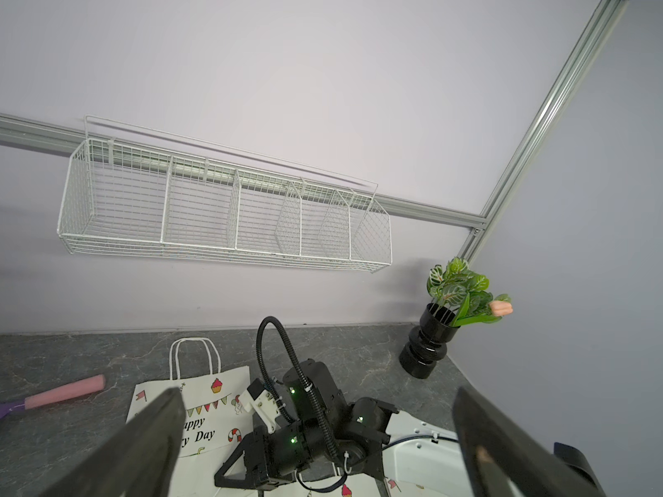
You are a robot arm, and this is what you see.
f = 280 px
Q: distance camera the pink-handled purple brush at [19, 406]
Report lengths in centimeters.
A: 40.9 cm
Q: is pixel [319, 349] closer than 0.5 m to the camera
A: No
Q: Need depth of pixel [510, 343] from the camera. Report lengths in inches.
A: 31.4 in
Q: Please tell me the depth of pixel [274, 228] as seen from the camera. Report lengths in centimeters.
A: 64.6 cm
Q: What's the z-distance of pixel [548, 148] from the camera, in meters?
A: 0.788 m
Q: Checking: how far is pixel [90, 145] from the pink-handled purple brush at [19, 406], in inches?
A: 16.0 in
